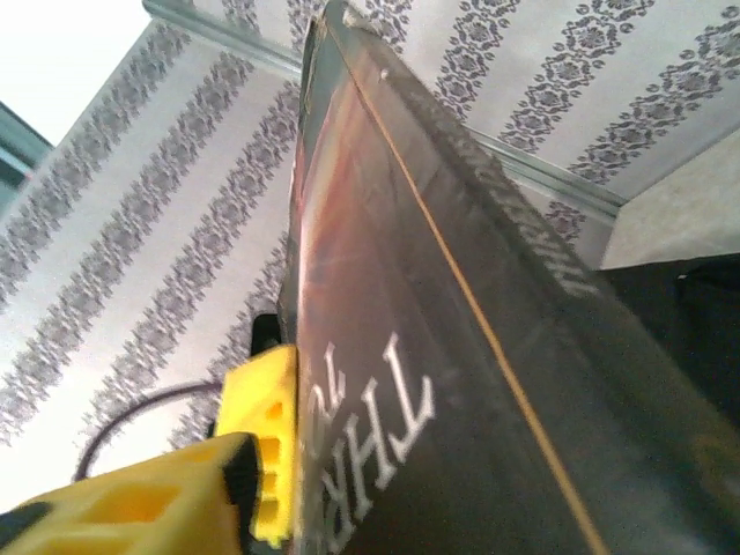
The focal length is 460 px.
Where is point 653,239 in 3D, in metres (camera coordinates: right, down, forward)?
(0.388, -0.058, 0.618)

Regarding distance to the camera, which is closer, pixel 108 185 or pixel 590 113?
pixel 590 113

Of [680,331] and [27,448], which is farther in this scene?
[27,448]

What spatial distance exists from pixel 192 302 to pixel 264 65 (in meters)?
0.45

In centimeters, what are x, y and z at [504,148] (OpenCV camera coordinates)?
(23.9, -23.9, 80.8)

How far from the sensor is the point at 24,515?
61 mm

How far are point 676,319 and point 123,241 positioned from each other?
76.3 centimetres

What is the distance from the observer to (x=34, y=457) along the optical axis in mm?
672

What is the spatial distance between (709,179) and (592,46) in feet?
0.72

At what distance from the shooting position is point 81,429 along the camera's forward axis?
683 mm

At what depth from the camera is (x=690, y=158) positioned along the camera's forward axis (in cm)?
62.1

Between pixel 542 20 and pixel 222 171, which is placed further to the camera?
pixel 222 171

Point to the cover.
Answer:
(438,382)

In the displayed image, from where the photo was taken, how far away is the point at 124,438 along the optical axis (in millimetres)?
678

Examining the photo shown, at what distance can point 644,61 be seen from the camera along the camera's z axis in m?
0.55

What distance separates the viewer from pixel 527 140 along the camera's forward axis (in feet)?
2.54

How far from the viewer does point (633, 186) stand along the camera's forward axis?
2.494 feet

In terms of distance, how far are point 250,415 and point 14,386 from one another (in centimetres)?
75.3
